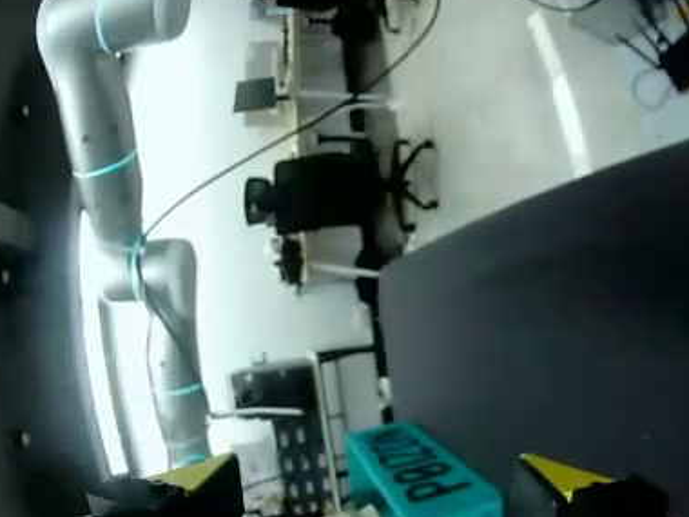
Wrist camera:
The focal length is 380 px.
What is the depth value of point (396, 209)?
1) 2.60 meters
2) 1.19 meters
3) 0.55 meters
1

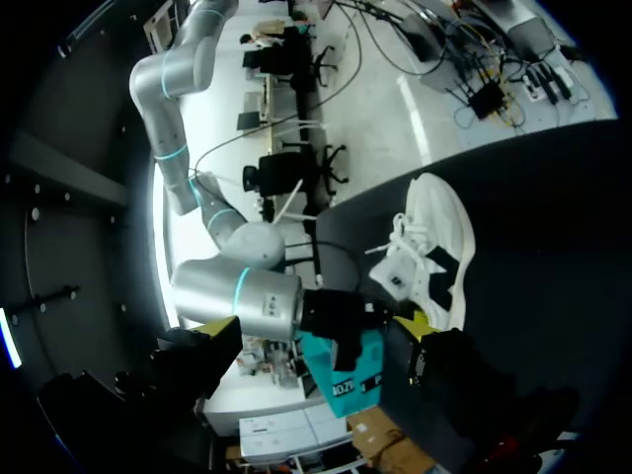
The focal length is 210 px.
What is the depth value of point (447, 270)?
1) 0.52 meters
2) 0.25 meters
3) 0.12 meters
2

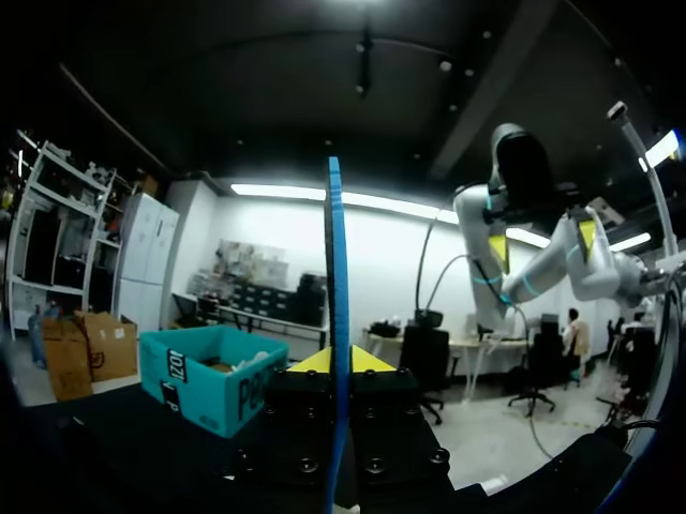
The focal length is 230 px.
What is the depth value of point (502, 346)?
1) 4.37 meters
2) 0.63 meters
3) 1.20 meters
4) 2.29 meters
4

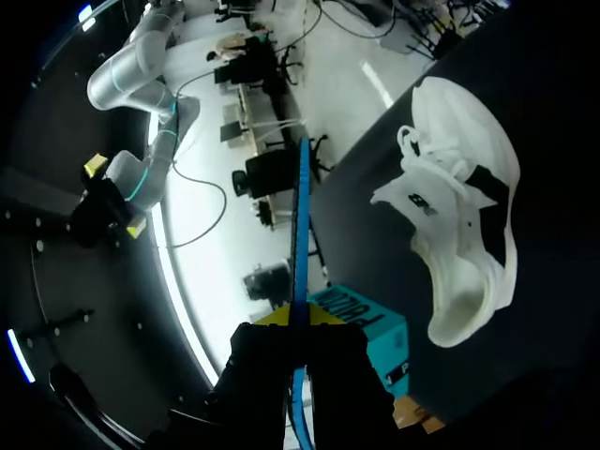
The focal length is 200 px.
What is the depth value of point (419, 191)?
1) 0.17 meters
2) 0.12 meters
3) 0.08 meters
4) 0.05 meters
2

